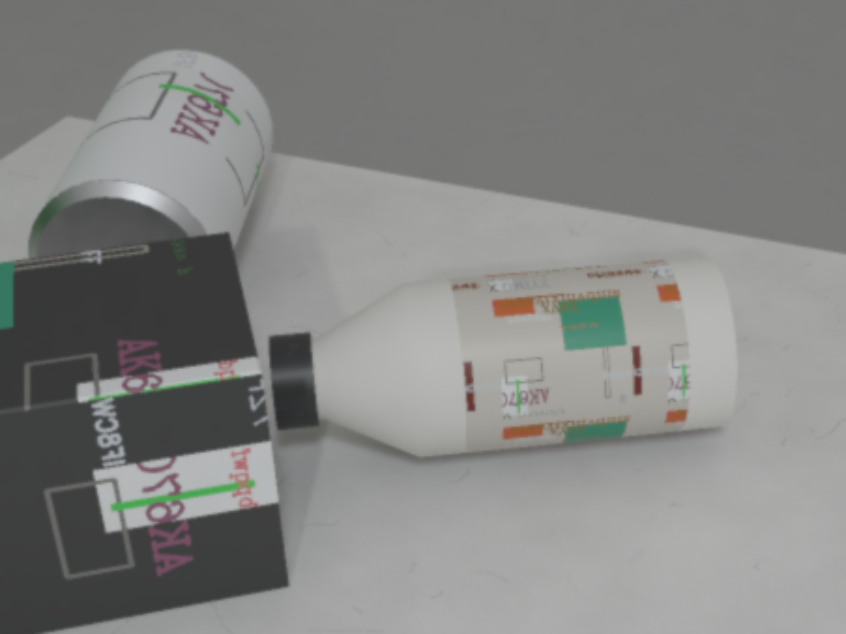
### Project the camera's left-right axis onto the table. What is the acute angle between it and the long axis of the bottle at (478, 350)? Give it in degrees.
About 6°.

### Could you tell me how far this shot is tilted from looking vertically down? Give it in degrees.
About 58°.

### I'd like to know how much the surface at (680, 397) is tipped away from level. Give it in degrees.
About 88°.

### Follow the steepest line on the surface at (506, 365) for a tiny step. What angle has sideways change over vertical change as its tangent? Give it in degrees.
About 31°.

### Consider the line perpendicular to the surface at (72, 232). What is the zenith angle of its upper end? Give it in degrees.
About 90°.

